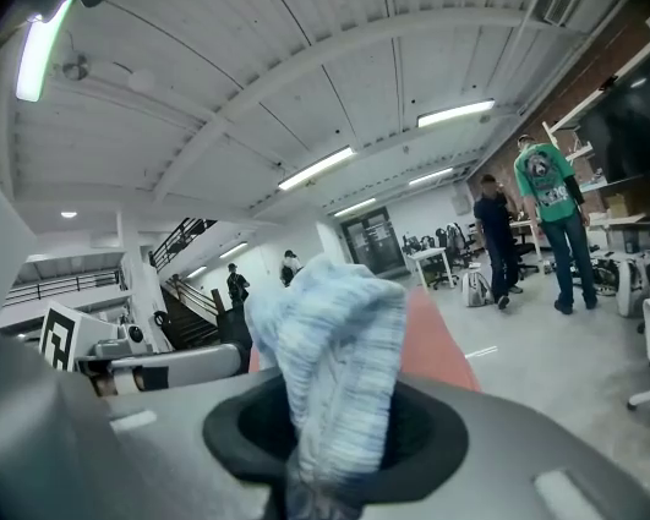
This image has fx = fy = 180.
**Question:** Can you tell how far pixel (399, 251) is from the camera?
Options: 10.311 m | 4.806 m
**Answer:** 4.806 m

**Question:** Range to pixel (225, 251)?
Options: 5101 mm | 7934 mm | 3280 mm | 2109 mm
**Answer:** 5101 mm

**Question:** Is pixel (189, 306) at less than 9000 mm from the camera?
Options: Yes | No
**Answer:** Yes

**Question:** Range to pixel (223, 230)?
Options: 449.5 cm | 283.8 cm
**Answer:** 449.5 cm

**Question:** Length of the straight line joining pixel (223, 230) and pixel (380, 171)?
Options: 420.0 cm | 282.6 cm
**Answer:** 420.0 cm

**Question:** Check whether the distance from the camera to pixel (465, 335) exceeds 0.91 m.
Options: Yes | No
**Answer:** Yes

